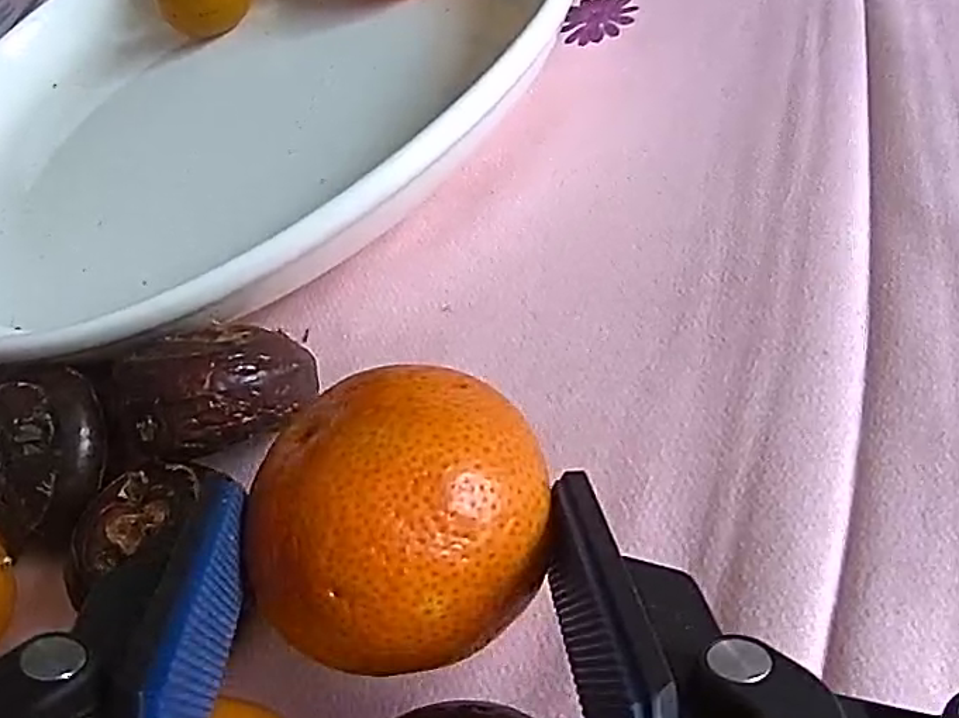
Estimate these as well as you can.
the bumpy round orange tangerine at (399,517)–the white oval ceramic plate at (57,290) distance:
17.1 centimeters
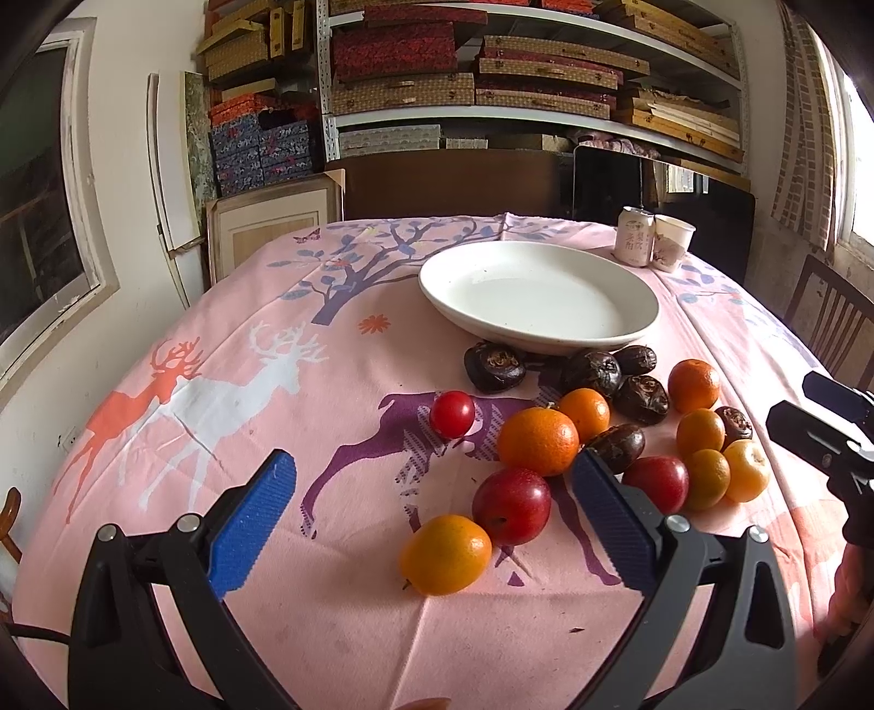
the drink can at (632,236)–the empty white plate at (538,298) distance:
25.0 centimeters
